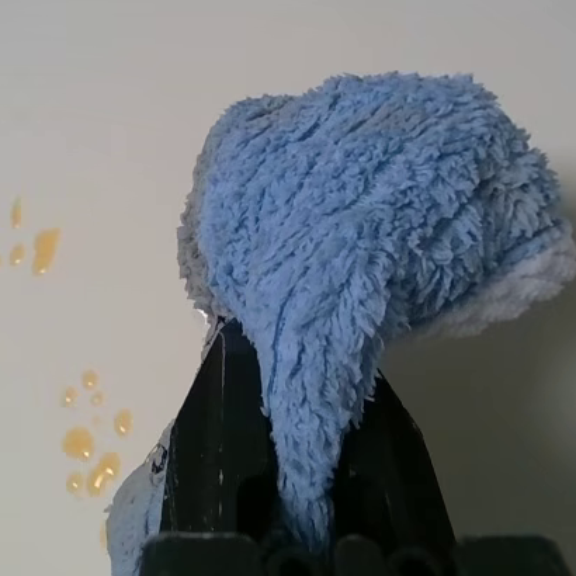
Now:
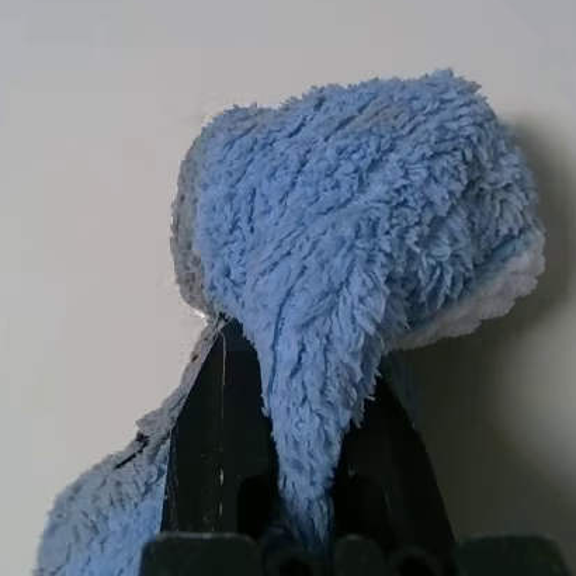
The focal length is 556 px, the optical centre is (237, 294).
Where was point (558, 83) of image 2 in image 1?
[152, 70]
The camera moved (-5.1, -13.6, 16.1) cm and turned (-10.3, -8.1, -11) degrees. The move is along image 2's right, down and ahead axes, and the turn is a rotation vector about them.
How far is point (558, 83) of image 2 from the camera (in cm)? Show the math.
Match in image 1: (152, 70)
Lens distortion: small
Corrected for the turn = (152, 70) rotated by (10.3, 8.1, 11) degrees = (285, -60)
Disparity in x = 285 − 558 = -273 px
Pixels from centre = 285 − 237 = 48 px
Depth = (focal length × move right − pixels from centre × move ahead) ÷ disparity = (556 × (-5.1) − 48 × 16.1) ÷ (-273) = (-2835.6 − 772.8) ÷ (-273) = -3608.4 ÷ (-273) = 13.2 cm
